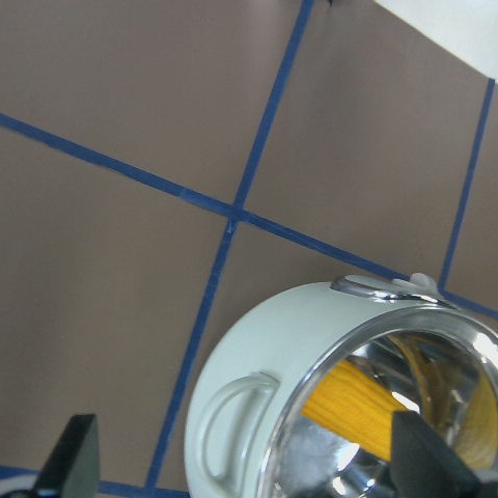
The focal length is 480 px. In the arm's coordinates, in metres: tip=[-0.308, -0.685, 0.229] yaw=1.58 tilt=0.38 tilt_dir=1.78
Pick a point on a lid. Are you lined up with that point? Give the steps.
Lid: pixel (443, 367)
Where the gripper would land: (112, 317)
Error right in the image ≈ 0.247 m
Error up in the image ≈ -0.043 m
Image right, in the arm's axes = (cos(yaw), sin(yaw)) = (cos(1.58), sin(1.58)) = (-0.009, 1.000)
Image up, in the arm's axes = (-sin(yaw), cos(yaw)) = (-1.000, -0.009)
Move = error right * image right + error up * image up = 0.247 * (-0.009, 1.000) + (-0.043) * (-1.000, -0.009) = (0.041, 0.247) m
Goal = tip + move = (-0.308, -0.685) + (0.041, 0.247) = (-0.267, -0.438) m
Length of the move = sqrt(0.041^2 + 0.247^2) = 0.250 m
Lined up (within 0.02 m)? 0.250 >= 0.02, so no
